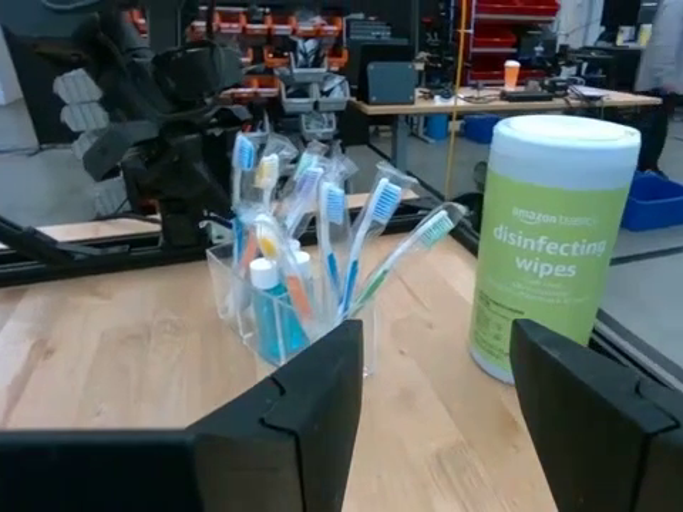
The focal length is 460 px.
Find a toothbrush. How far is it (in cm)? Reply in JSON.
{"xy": [436, 226], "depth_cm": 34.2}
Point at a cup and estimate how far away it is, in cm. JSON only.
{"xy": [511, 66], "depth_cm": 278.8}
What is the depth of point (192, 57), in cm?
37.5
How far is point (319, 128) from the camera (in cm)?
213.5
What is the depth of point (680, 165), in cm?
428.1
